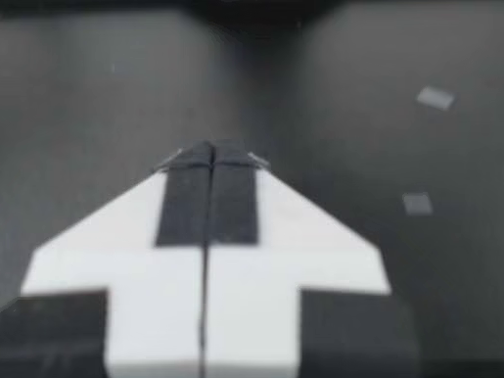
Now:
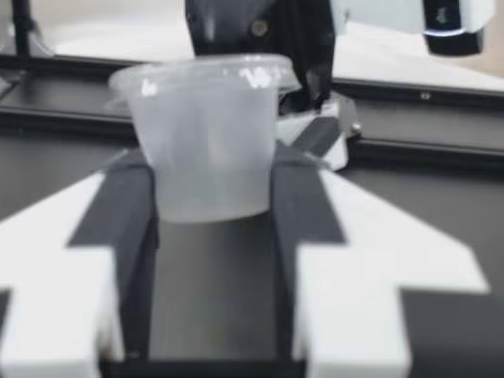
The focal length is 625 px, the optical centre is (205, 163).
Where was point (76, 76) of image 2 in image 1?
out of view
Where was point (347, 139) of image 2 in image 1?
out of view
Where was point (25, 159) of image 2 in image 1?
[53, 34]
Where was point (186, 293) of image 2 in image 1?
[210, 129]
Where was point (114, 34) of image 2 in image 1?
out of view
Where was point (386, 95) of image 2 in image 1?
out of view
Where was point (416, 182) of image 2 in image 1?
[401, 6]
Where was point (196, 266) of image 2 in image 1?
[215, 107]
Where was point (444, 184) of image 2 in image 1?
[427, 5]
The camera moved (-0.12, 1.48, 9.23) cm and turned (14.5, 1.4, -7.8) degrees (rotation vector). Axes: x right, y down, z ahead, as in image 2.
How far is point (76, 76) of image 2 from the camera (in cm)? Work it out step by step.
In image 1: out of view, so can't triangulate
Estimated depth ≈ 82.2 cm
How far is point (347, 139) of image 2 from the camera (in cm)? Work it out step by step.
In image 1: out of view, so can't triangulate
Estimated depth ≈ 63.4 cm
